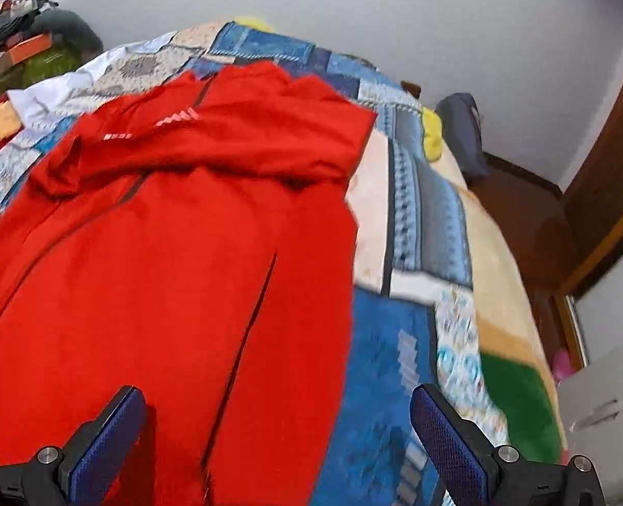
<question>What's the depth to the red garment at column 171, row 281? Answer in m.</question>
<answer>Estimated at 0.176 m.</answer>
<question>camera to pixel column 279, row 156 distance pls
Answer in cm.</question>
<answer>It's roughly 31.2 cm from the lens.</answer>
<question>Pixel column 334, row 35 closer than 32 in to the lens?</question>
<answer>no</answer>
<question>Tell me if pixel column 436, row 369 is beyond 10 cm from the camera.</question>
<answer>yes</answer>
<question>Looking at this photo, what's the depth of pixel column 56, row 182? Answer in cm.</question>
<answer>Maybe 35.6 cm.</answer>
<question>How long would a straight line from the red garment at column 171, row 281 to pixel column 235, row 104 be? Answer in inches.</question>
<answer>12.3 in or so.</answer>
